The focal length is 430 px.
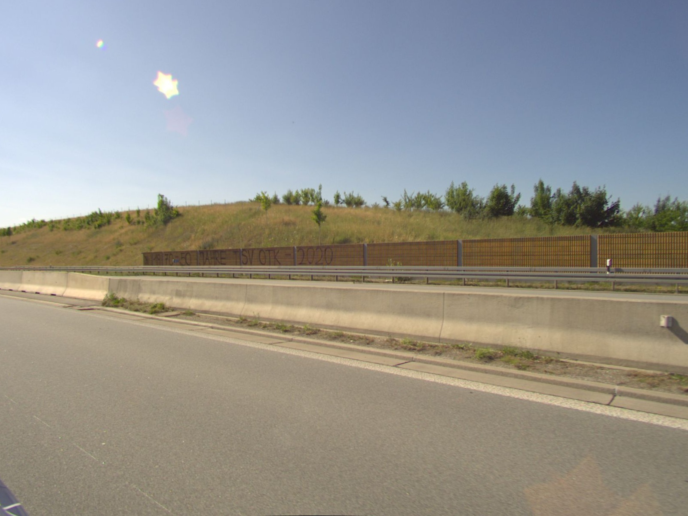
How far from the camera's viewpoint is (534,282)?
20.8 m

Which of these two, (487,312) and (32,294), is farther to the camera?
(32,294)

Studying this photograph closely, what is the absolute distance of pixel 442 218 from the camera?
41352 millimetres

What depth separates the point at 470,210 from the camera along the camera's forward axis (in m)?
42.8

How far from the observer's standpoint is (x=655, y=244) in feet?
59.3

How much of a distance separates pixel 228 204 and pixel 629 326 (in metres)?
72.0

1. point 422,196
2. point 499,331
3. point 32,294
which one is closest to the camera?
point 499,331

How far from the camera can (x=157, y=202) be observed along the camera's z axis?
2616 inches

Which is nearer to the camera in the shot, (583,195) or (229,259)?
(229,259)

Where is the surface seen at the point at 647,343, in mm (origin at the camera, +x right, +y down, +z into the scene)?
(3779, 1039, 5613)

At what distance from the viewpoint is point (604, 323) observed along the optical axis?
5.93 meters

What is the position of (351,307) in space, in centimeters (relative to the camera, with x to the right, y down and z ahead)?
(15, 93, 836)

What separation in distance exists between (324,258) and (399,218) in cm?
1596

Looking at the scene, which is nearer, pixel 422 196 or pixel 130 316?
pixel 130 316

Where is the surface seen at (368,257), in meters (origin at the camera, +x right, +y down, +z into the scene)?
(1.49, -0.01, 26.36)

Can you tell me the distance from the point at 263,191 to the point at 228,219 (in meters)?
9.91

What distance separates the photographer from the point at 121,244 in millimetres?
62564

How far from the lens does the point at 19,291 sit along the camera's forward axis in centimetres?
2024

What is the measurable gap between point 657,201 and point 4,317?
141 feet

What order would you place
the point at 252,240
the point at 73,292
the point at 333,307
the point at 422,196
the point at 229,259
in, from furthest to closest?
1. the point at 422,196
2. the point at 252,240
3. the point at 229,259
4. the point at 73,292
5. the point at 333,307

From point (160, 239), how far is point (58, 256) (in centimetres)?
2827

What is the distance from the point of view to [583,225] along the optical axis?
37.7 m

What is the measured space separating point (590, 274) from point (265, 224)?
3466cm
